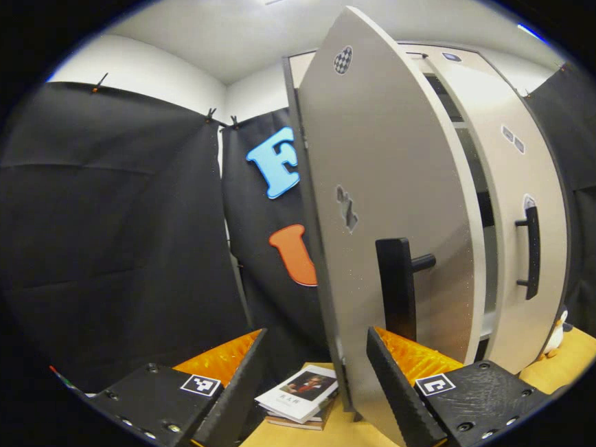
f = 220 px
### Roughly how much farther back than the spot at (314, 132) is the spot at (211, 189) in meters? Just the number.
0.565

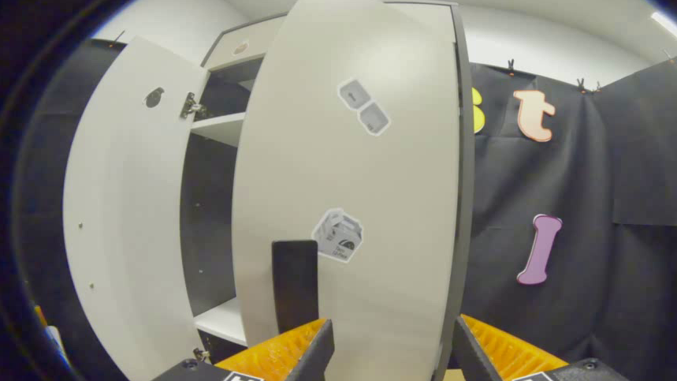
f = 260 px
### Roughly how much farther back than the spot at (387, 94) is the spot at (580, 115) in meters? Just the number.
0.306

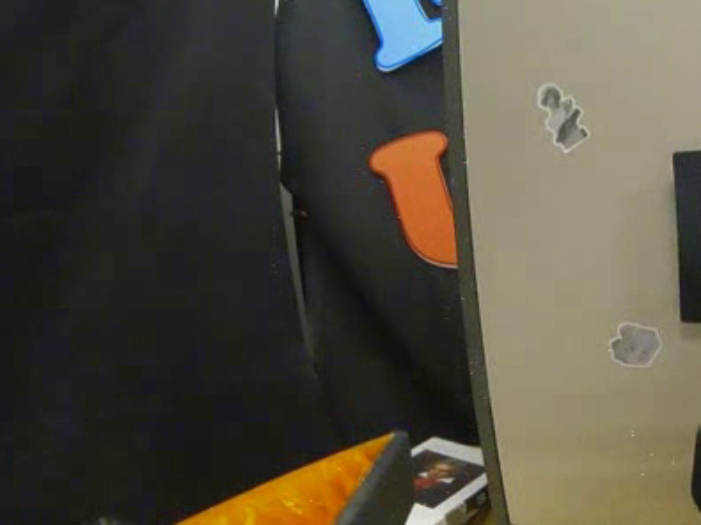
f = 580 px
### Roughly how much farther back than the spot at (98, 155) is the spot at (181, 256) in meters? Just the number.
0.141

